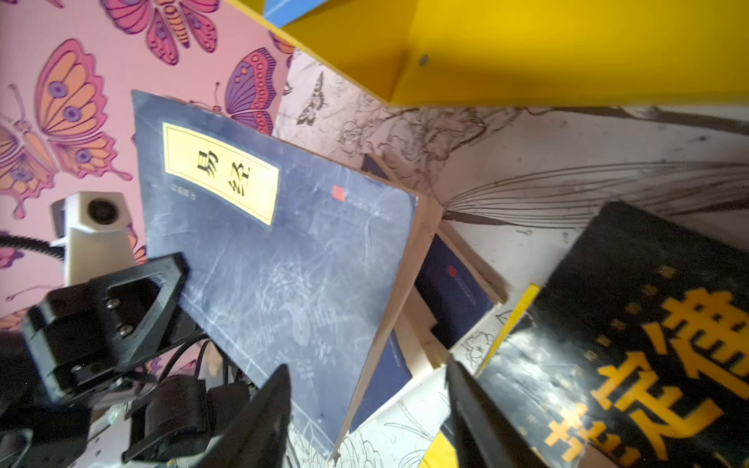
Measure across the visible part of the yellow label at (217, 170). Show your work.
Real size ≈ 3.2 cm
Endpoints: (208, 190), (230, 145)
Size in the image = sqrt((230 - 208)^2 + (190 - 145)^2) = 50 px
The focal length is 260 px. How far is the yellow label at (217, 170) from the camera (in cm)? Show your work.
Depth = focal length * real size / size in the image = 260 * 3.2 / 50 = 16.6 cm
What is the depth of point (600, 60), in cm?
15.1
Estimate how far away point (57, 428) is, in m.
0.227
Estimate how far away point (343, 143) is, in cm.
34.6
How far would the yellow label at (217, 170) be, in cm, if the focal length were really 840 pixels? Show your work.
Depth = focal length * real size / size in the image = 840 * 3.2 / 50 = 53.8 cm
